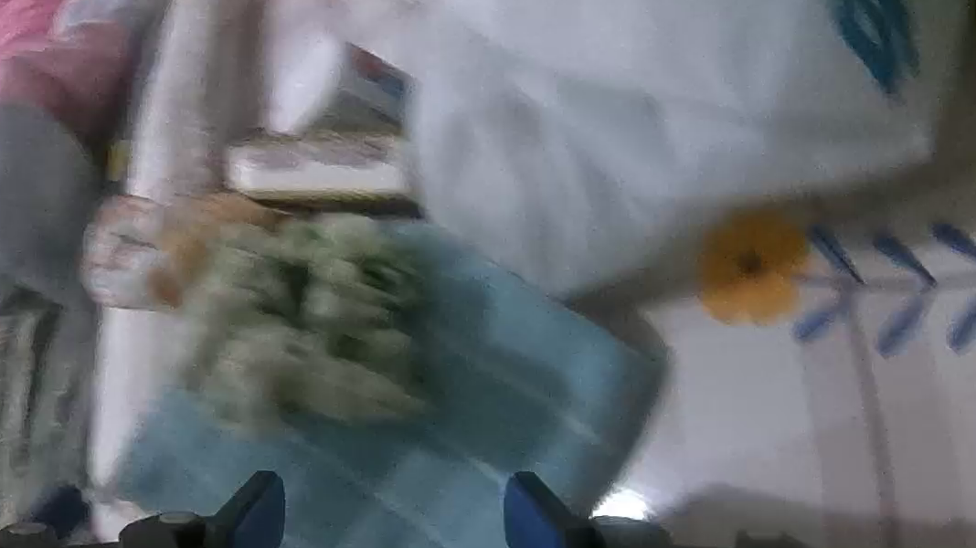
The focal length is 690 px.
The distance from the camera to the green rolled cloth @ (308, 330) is 19.4 centimetres.
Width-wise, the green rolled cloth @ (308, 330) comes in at 6.9 centimetres.
